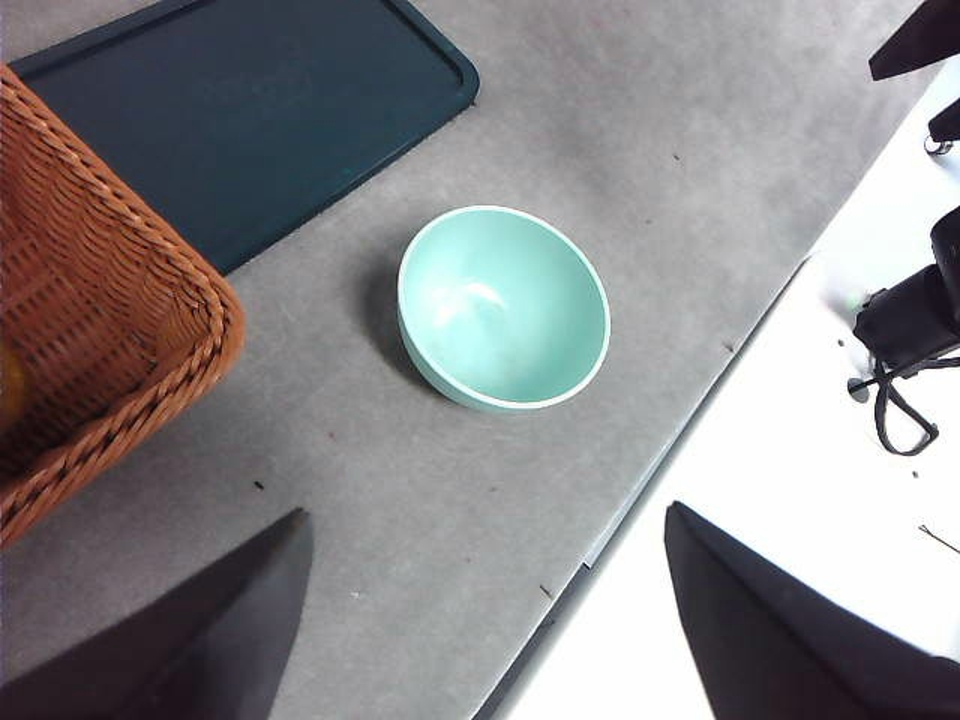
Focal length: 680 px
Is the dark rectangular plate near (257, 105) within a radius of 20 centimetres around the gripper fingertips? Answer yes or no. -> No
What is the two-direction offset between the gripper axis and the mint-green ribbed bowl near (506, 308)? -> Right: 0.8 centimetres; down: 4.5 centimetres
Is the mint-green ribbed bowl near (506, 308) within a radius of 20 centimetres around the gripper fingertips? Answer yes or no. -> No
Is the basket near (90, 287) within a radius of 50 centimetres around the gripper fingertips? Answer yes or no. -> Yes
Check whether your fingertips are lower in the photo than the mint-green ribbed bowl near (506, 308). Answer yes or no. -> Yes
